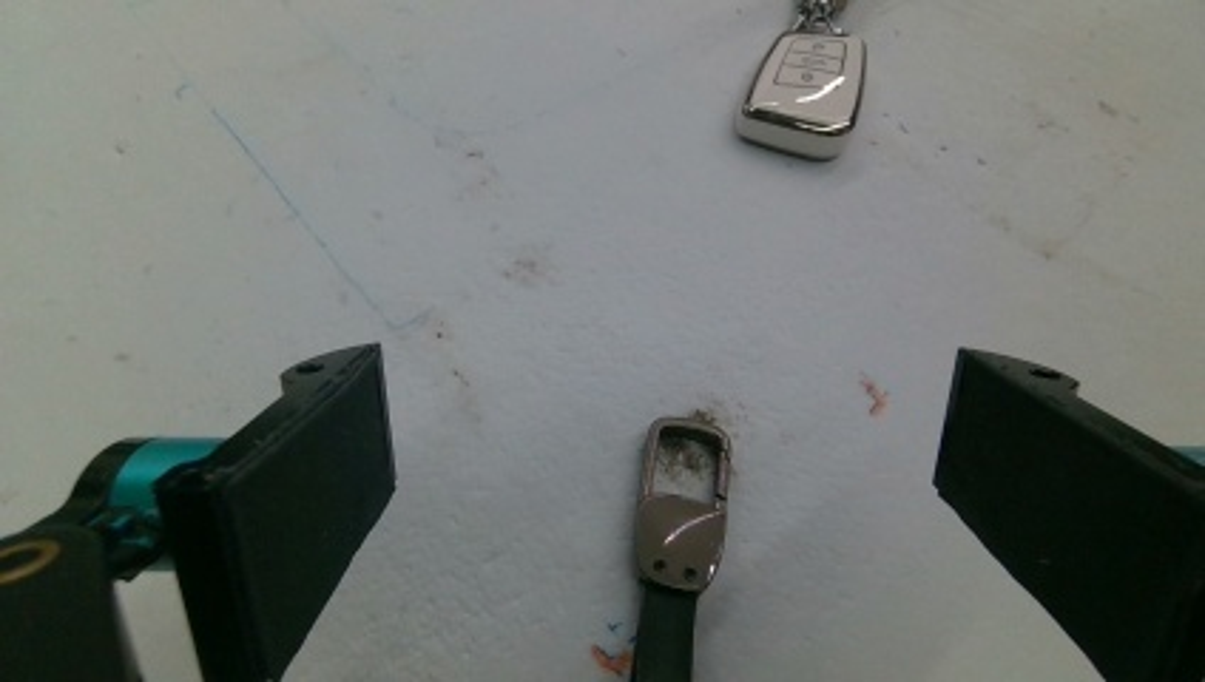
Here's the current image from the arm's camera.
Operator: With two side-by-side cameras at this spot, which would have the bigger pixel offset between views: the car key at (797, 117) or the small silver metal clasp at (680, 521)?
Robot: the small silver metal clasp
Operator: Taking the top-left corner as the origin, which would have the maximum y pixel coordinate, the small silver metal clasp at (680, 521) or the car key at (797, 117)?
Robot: the small silver metal clasp
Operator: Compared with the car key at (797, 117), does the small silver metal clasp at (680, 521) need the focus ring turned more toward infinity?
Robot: no
